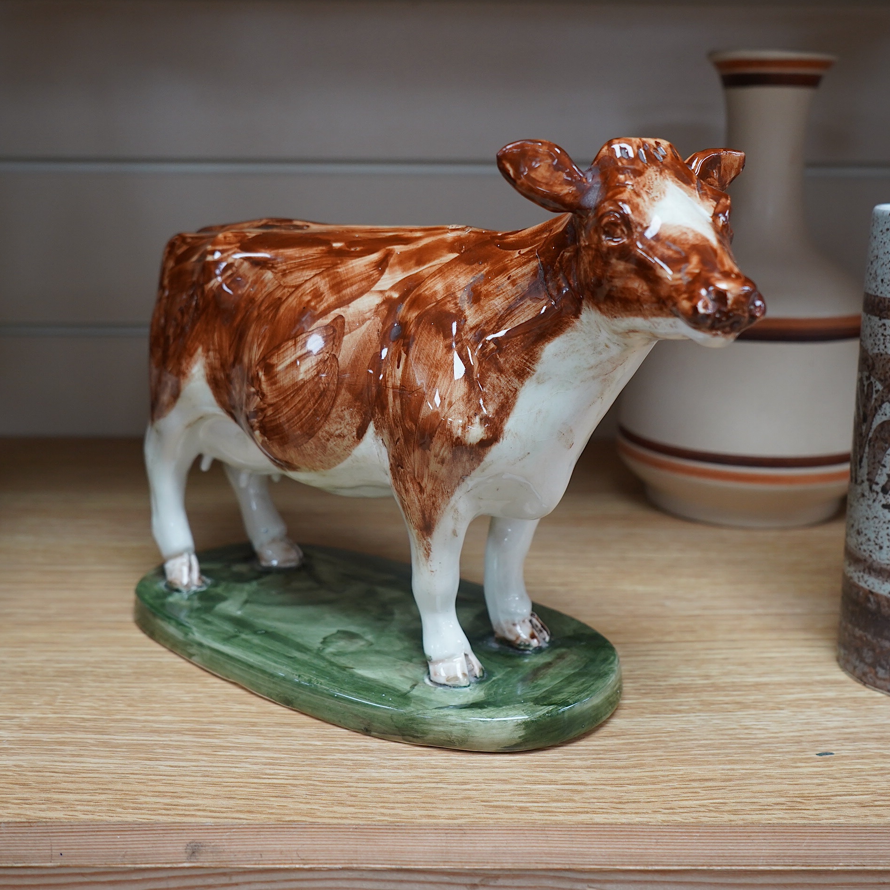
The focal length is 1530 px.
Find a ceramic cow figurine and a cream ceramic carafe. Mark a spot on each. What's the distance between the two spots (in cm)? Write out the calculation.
Ceramic cow figurine: at (435, 360), depth ≈ 40.9 cm
Cream ceramic carafe: at (781, 362), depth ≈ 55.2 cm
Difference in the image plane ≈ 12.5 cm
Depth difference = 55.2 - 40.9 = 14.3 cm
Distance = √(difference in the image plane² + depth difference²) = √(12.5² + 14.3²) = 19.0 cm
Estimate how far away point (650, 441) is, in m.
0.58
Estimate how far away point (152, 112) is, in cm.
65.9
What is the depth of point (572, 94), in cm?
65.8
